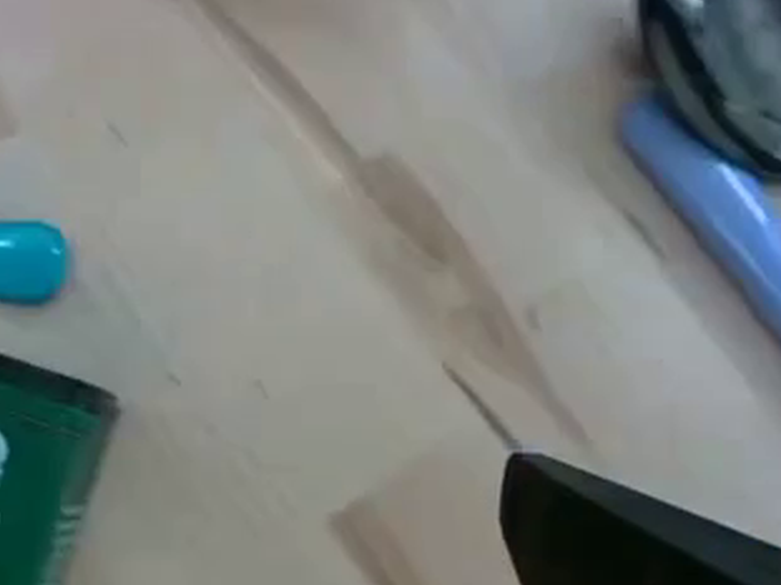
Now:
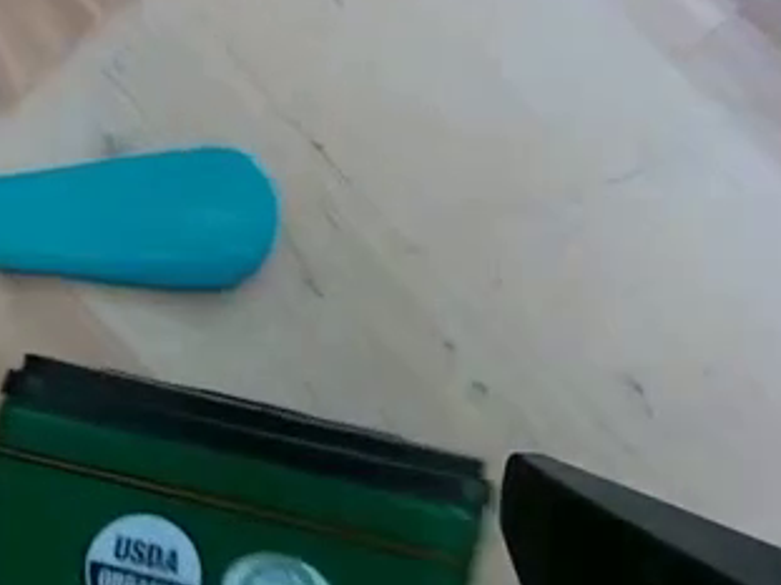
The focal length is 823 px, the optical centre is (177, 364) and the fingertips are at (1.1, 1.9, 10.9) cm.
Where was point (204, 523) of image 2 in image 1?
out of view
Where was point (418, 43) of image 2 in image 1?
[168, 177]
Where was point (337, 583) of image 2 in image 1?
[9, 440]
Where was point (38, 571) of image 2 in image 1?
out of view
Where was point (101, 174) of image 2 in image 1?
out of view
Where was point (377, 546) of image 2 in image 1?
[36, 425]
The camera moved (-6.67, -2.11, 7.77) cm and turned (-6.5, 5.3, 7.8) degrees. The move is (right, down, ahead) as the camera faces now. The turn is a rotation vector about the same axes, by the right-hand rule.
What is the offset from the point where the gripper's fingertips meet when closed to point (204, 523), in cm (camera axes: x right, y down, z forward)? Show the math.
Match in image 1: out of view, so can't triangulate
Estimated depth ≈ 9.2 cm
Right of the camera = (x - centre x) · depth / focal length = (204 - 177) · 9.2 / 823 = 0.3 cm
Down from the camera = (y - centre y) · depth / focal length = (523 - 364) · 9.2 / 823 = 1.8 cm
Offset = (right, down, depth) - fingertips = (0.3, 1.8, 9.2) - (1.1, 1.9, 10.9) = (-0.8, -0.1, -1.7) cm
Between the fingers? yes
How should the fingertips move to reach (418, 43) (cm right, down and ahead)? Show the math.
Match in image 1: (168, 177)
Lens distortion: small
Corrected for the turn = (168, 177) rotated by (6.5, -5.3, -7.8) degrees = (57, 83)
Parallax in x = 57 - 418 = -361 px
Pixels from centre = 57 - 177 = -120 px
Depth = (focal length · move right - pixels from centre · move ahead) / parallax = (823 · (-6.67) - (-120) · 7.77) / (-361) = (-5489.41 - (-932.4)) / (-361) = -4557.01 / (-361) = 12.6 cm
Right of the camera = (x - centre x) · depth / focal length = (418 - 177) · 12.6 / 823 = 3.7 cm
Down from the camera = (y - centre y) · depth / focal length = (43 - 364) · 12.6 / 823 = -4.9 cm
Offset = (right, down, depth) - fingertips = (3.7, -4.9, 12.6) - (1.1, 1.9, 10.9) = (2.6, -6.8, 1.7) cm
Between the fingers? no
